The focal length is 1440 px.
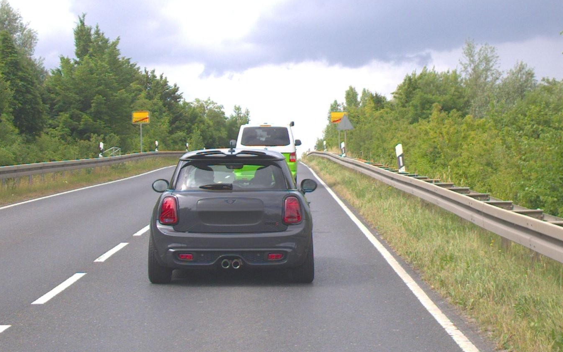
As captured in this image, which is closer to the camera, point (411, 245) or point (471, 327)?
point (471, 327)

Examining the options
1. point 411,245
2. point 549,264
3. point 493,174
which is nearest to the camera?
point 549,264

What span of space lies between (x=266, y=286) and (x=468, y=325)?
10.7 feet

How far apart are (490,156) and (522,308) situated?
23150 millimetres

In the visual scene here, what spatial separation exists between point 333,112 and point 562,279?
217 ft

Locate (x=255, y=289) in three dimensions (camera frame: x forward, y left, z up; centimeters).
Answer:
(1478, 27, -116)

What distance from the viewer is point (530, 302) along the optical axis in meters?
11.5

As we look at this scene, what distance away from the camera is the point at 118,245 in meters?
20.2

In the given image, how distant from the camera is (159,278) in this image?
47.7 ft

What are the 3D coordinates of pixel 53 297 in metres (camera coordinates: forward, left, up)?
(13.85, 2.20, -1.16)

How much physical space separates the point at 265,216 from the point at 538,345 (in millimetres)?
4852

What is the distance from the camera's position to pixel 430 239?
19064 millimetres

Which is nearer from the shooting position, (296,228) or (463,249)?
(296,228)

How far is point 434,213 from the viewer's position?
79.9 feet

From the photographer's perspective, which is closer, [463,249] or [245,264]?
[245,264]

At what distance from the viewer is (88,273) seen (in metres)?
16.2

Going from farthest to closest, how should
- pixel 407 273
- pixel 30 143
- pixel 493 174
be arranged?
pixel 30 143, pixel 493 174, pixel 407 273

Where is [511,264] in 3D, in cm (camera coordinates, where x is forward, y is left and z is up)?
(1534, -244, -94)

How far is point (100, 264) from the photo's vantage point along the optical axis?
17.5m

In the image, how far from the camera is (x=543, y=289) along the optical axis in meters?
12.6

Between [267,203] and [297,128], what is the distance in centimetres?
2776

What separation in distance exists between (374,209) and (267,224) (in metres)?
15.7

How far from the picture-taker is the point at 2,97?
50.6m
